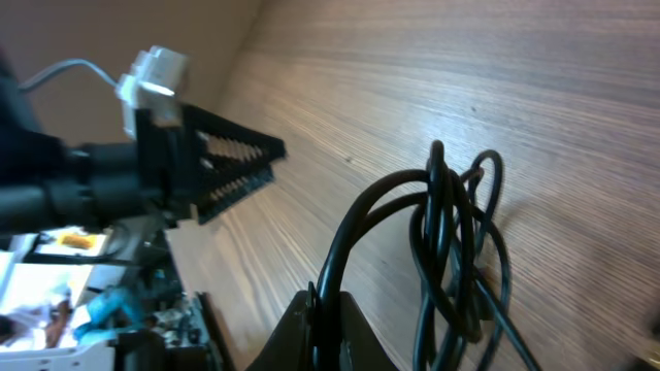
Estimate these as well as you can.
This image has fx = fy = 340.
Query: Let me know the depth of the surface at (x=606, y=29).
A) 125.2 centimeters B) 27.0 centimeters C) 58.1 centimeters D) 12.5 centimeters
Result: B
Query: how far apart the surface at (x=405, y=120) and the surface at (x=606, y=29)
A) 83.3 centimeters B) 19.1 centimeters C) 39.9 centimeters D) 9.1 centimeters
Result: B
Query: the surface at (x=405, y=120) vs the surface at (x=123, y=217), which is further away
A) the surface at (x=123, y=217) B) the surface at (x=405, y=120)
Result: B
Query: How far away does the surface at (x=43, y=28) sit from the point where this was shot?
A) 66.5 centimeters B) 94.2 centimeters
Result: A
Query: what is distance between the surface at (x=492, y=274) and the surface at (x=123, y=217)
A) 29.0 centimeters B) 13.5 centimeters C) 42.5 centimeters D) 19.8 centimeters
Result: A
Query: is the surface at (x=492, y=274) further away than 10 centimeters from cam
A) Yes B) No
Result: A
Query: Can you tell me whether the surface at (x=558, y=300) or the surface at (x=157, y=281) is closer to the camera?
A) the surface at (x=157, y=281) B) the surface at (x=558, y=300)
Result: B
